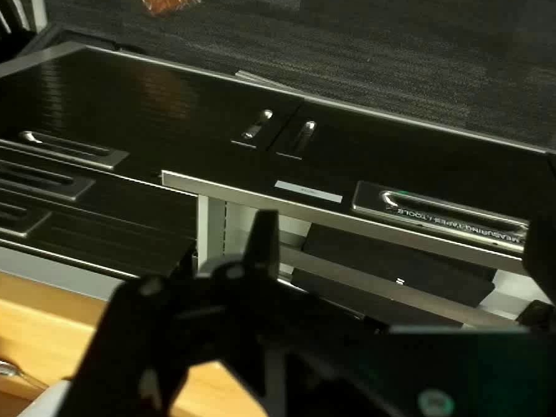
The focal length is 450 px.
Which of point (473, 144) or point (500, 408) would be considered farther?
point (473, 144)

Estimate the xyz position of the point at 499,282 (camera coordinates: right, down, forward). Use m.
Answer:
(0.254, 0.086, 0.501)

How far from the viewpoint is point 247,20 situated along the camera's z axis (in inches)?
52.34

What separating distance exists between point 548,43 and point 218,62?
36.54 inches

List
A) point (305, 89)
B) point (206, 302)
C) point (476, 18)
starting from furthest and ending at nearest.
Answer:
point (305, 89)
point (476, 18)
point (206, 302)

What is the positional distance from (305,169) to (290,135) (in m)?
0.147

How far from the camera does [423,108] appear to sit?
4.156 ft

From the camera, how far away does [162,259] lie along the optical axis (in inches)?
23.41

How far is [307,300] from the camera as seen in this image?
0.095 metres

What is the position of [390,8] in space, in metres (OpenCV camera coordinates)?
(0.296, -0.524, 1.168)

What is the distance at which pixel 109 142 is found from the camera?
2.796ft

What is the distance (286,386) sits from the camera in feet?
0.330

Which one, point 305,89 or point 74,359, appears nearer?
point 74,359

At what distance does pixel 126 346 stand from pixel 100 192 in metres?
0.667

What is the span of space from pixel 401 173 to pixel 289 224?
1.304ft

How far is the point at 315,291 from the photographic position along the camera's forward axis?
1.840ft

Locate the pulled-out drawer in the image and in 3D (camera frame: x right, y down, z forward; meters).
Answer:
[320, 212], at (0.042, 0.004, 0.449)

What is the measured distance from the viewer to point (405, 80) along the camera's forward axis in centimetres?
124.7
